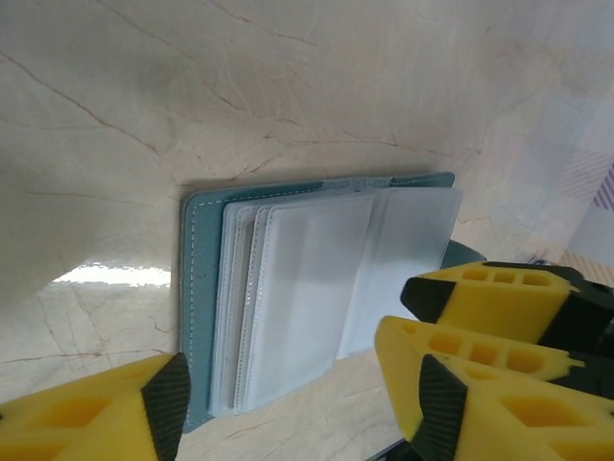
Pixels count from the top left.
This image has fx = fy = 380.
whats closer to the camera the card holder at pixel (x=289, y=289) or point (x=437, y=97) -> the card holder at pixel (x=289, y=289)
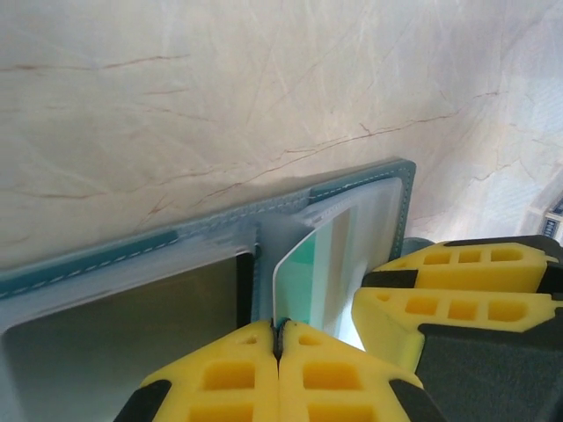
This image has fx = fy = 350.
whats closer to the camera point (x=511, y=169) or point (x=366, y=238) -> point (x=366, y=238)
